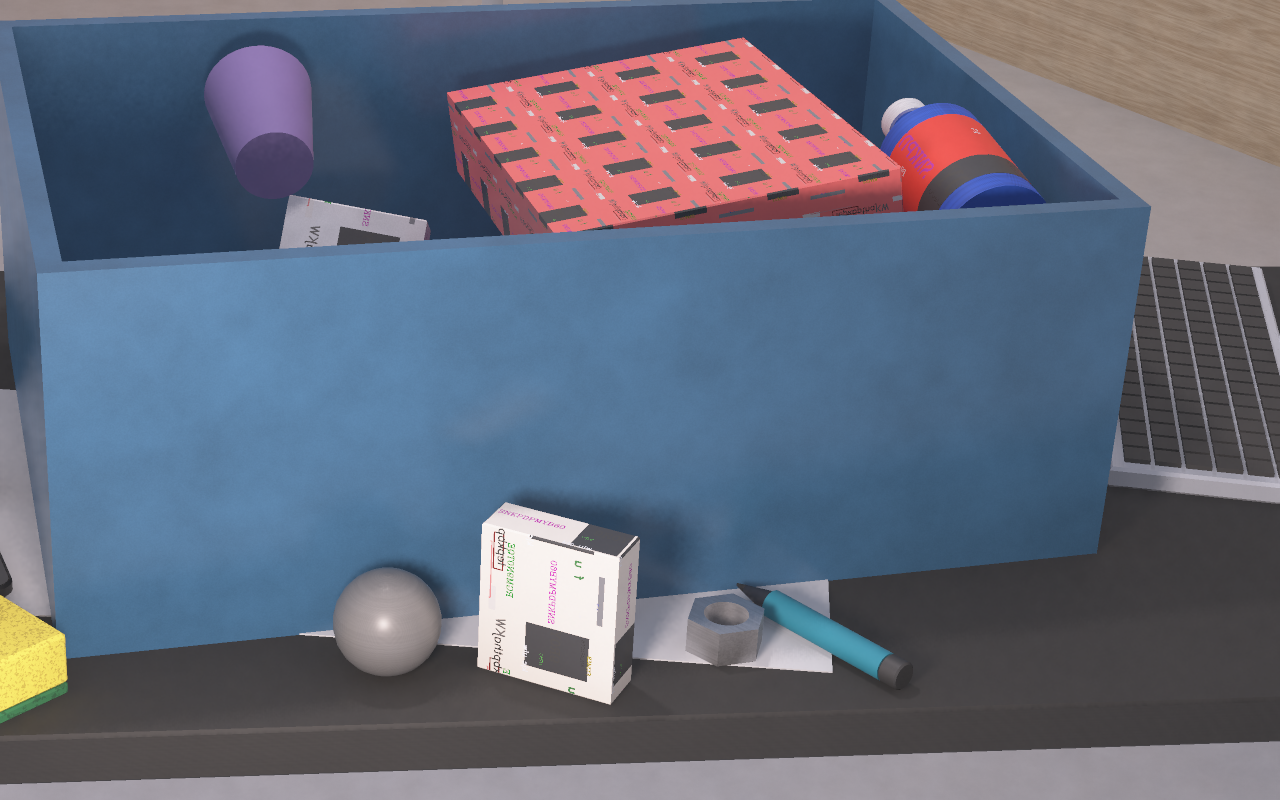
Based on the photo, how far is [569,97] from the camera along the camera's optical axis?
5.093ft

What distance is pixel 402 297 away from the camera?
4.156 feet

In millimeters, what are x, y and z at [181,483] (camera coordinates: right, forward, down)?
(-236, 1278, 43)

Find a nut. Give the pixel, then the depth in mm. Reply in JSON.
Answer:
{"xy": [724, 629], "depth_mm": 1326}

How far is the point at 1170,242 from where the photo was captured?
3.974 meters

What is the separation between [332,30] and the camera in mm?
1600

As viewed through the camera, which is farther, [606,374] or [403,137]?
[403,137]

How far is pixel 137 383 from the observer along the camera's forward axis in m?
1.246

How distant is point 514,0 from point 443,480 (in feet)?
12.196

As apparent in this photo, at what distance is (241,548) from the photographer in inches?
51.35

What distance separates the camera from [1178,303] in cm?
176.9

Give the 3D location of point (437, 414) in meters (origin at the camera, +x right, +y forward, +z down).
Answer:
(-0.106, 1.302, 0.008)

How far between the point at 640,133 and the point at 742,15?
0.233 metres

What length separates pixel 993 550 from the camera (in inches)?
56.93

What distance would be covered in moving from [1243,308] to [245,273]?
2.692ft

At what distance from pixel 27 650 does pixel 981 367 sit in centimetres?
53.7

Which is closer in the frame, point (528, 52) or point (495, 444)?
point (495, 444)

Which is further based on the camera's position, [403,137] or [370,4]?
[370,4]
